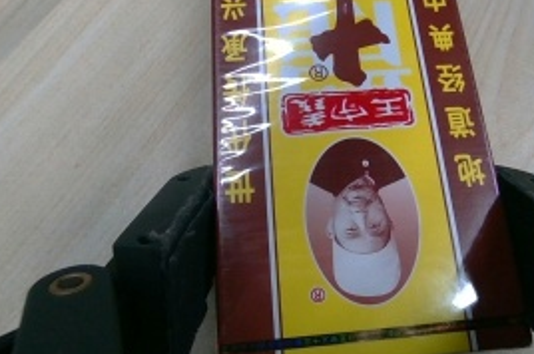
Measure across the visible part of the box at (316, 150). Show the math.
Physical span ~ 5.0 cm
Opposite edges: (215, 154), (486, 144)
Span in pixels = sqrt((486 - 215)**2 + (154 - 144)**2) = 271 px
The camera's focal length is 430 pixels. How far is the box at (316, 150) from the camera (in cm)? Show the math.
Depth = focal length * physical span / span in pixels = 430 * 5.0 / 271 = 7.9 cm
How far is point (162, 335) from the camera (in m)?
0.065
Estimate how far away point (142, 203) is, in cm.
11.1
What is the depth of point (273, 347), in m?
0.073
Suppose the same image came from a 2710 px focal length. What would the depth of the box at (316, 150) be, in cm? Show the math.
Depth = focal length * physical span / span in pixels = 2710 * 5.0 / 271 = 50.0 cm
